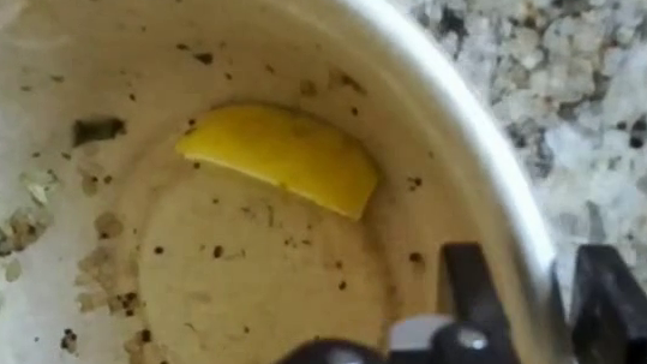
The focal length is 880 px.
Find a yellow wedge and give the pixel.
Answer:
(285, 154)

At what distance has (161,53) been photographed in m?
0.22

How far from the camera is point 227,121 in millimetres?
235

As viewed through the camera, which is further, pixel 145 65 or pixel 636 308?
pixel 145 65

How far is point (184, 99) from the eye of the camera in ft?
0.78

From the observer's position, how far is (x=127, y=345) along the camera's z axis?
0.26m

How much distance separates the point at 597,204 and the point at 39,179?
14.7 centimetres

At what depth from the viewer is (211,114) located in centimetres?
23.8

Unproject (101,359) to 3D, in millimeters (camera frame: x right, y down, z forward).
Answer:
(-63, 51, 253)

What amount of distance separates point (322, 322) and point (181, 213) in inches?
2.00

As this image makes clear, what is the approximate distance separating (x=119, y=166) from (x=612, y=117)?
133 millimetres

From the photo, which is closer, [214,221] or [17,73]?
[17,73]

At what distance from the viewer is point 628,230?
0.22 meters

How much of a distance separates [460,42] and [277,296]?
0.09 metres

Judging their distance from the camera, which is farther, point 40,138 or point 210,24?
point 40,138

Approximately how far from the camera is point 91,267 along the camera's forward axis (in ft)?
0.83

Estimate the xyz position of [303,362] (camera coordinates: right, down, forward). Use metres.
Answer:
(-0.003, 0.025, 0.119)

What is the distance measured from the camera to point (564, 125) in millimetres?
222
